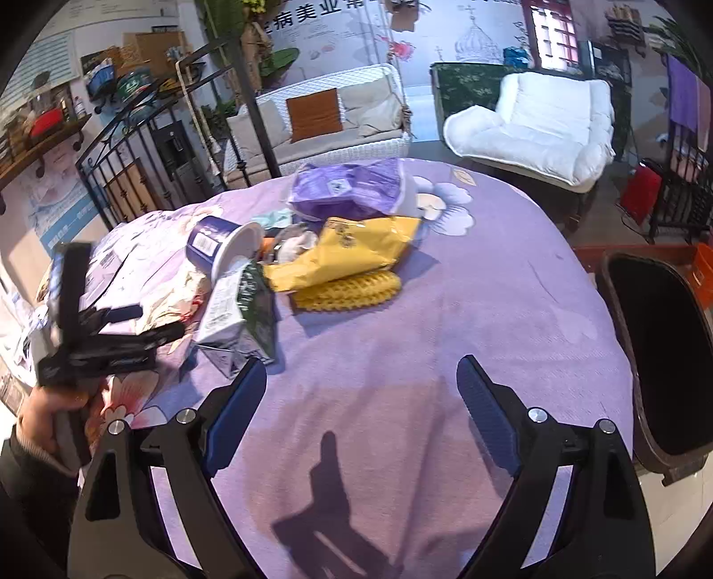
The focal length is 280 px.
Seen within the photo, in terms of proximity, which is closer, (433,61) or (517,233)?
(517,233)

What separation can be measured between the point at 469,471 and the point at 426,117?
8.464 feet

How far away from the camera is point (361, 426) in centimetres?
15.3

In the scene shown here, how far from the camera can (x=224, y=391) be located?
3.30 inches

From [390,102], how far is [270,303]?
1.453 meters

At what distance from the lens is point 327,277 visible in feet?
0.712

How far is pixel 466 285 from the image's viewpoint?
229 mm

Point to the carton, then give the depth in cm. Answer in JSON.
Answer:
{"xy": [241, 312], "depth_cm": 17.8}

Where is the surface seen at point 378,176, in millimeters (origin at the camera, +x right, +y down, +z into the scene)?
(17, -118, 271)

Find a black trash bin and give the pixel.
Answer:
(660, 356)

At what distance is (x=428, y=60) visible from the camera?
5.522ft

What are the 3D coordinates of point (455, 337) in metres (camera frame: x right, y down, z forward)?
(0.068, 0.035, 0.190)

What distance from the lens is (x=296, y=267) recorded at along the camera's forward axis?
0.220 m

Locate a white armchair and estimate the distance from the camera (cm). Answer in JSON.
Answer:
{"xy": [535, 129], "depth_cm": 110.1}

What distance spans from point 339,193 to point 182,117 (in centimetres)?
183.6

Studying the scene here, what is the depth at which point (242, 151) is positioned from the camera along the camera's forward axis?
59.24 inches

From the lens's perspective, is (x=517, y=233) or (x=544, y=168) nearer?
(x=517, y=233)

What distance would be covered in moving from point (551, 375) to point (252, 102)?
3.209 ft

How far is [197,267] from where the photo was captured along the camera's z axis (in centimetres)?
26.2
